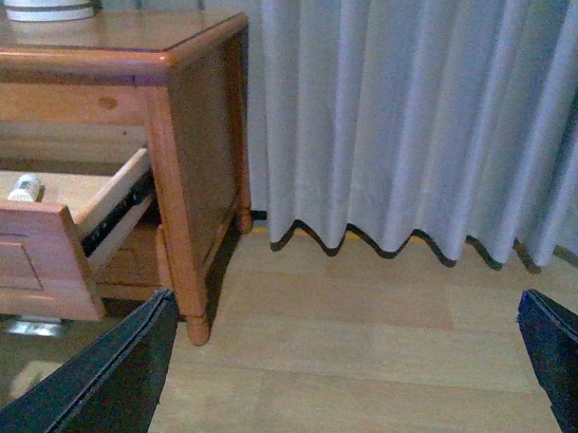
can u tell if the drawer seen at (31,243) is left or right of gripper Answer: left
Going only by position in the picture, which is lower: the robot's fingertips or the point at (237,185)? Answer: the robot's fingertips
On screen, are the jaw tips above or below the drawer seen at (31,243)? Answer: below
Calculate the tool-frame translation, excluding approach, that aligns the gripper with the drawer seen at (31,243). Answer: left 26.9 cm and down 15.1 cm
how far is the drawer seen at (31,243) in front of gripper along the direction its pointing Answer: 24.4 cm
